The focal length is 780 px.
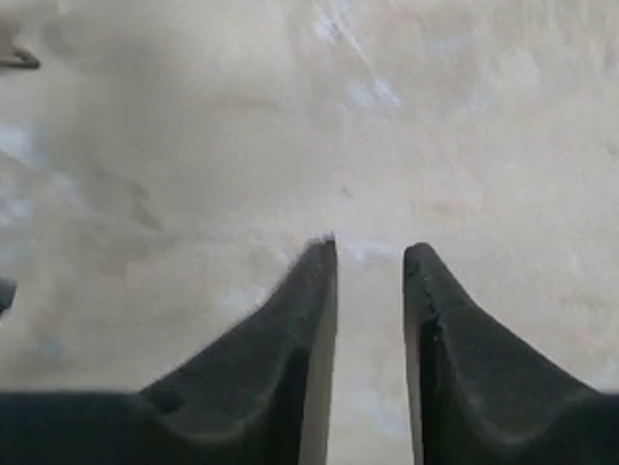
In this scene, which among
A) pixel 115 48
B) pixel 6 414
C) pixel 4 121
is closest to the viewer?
pixel 6 414

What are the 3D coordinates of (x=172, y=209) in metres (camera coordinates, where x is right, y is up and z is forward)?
(-0.060, 0.010, 0.347)

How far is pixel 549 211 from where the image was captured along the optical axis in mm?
300

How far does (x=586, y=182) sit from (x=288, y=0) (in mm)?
136

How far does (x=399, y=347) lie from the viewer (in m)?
0.34

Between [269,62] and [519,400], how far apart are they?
10.01 inches

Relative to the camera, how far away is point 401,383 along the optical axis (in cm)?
34.5

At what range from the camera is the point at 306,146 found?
1.048ft

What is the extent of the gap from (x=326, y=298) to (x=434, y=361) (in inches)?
1.22

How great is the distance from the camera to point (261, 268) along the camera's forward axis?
1.132ft

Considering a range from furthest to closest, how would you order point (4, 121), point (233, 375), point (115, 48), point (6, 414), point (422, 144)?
point (4, 121) → point (115, 48) → point (422, 144) → point (233, 375) → point (6, 414)

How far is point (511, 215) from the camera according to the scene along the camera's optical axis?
1.002 ft

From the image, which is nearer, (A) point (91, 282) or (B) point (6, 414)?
(B) point (6, 414)

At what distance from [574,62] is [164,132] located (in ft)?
0.56

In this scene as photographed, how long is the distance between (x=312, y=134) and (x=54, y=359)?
0.587ft

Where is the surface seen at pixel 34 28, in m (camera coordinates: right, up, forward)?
(-0.117, 0.088, 0.335)

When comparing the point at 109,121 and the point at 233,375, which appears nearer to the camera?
the point at 233,375

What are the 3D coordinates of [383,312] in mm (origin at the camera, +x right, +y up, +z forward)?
(32, -34, 336)

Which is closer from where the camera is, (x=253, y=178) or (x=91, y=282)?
(x=253, y=178)

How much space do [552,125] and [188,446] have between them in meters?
0.27

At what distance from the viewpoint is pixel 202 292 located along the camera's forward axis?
35.7cm

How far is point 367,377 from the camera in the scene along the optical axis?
1.144 ft

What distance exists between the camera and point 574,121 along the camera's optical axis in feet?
0.94
